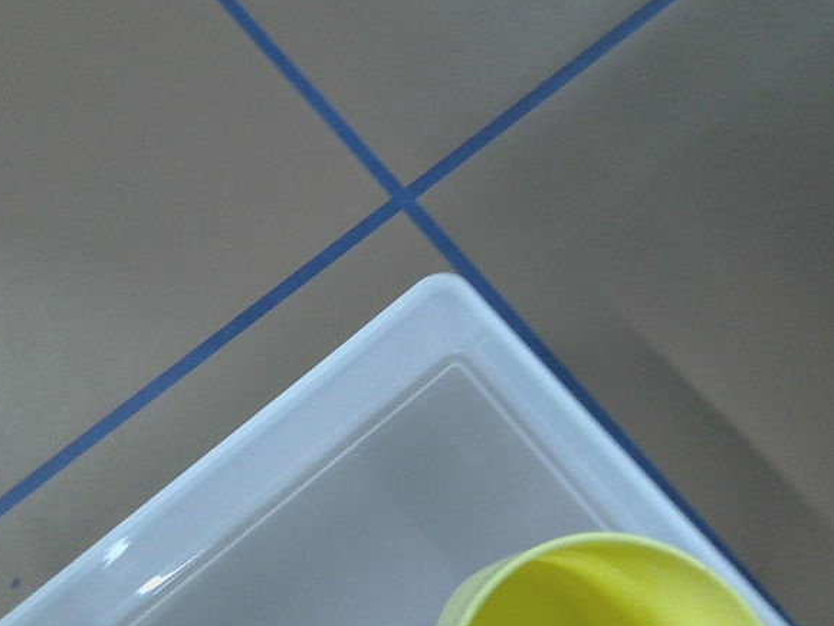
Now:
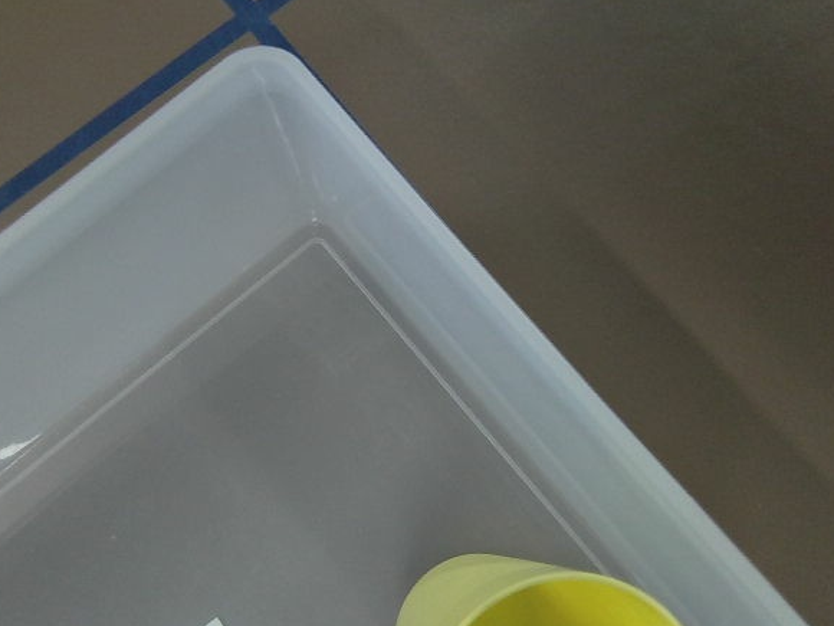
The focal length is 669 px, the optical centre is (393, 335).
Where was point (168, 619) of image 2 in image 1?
out of view
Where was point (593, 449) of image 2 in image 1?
[658, 528]
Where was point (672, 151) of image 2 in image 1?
[720, 295]
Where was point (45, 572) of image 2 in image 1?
[271, 599]
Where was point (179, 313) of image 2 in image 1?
[361, 417]
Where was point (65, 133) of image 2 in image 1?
[275, 285]
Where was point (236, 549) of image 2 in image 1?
[404, 587]
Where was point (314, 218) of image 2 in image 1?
[454, 348]
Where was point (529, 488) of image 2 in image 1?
hidden
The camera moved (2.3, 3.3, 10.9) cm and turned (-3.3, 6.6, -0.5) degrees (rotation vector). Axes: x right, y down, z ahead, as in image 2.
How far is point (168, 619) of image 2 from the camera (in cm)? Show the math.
Match in image 1: out of view, so can't triangulate
Depth by eye: about 24.5 cm
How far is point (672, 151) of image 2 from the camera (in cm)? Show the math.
Match in image 1: (720, 295)
Lens distortion: small
With the camera's turn undone = (720, 295) rotated by (3.3, -6.6, 0.5) degrees = (631, 261)
Parallax in y = 261 - 151 = 110 px
Pixels from centre = 261 - 335 = -74 px
Depth = (focal length * move down - pixels from centre * move ahead) / parallax = (669 * 3.3 - (-74) * 10.9) / 110 = (2207.7 - (-806.6)) / 110 = 3014.3 / 110 = 27.4 cm
